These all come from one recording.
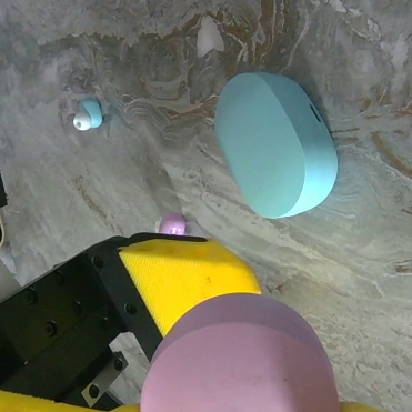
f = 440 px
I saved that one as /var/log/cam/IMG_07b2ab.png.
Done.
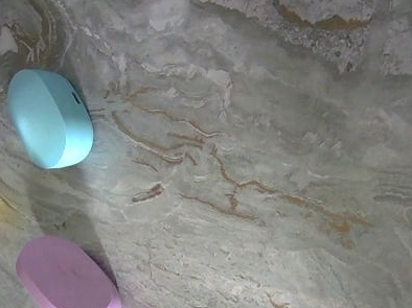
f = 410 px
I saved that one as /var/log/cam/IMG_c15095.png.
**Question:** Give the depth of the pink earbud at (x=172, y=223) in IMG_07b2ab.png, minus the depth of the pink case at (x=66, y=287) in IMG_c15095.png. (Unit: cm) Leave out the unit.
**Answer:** 4.3

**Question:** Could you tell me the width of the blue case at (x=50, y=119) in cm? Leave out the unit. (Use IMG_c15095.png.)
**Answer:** 4.2

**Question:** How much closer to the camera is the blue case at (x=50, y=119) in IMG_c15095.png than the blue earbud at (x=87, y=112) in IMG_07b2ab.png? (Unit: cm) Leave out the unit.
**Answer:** 8.9

